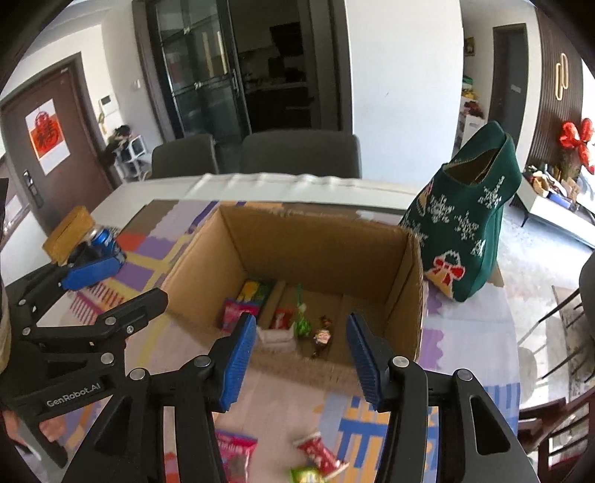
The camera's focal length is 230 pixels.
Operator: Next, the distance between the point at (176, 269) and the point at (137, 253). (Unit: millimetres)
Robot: approximately 378 millimeters
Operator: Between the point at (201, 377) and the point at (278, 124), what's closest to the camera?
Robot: the point at (201, 377)
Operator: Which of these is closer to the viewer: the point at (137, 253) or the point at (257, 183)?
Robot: the point at (137, 253)
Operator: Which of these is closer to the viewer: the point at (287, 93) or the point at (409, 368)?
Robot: the point at (409, 368)
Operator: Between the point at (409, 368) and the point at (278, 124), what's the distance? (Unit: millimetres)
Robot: approximately 3560 millimeters
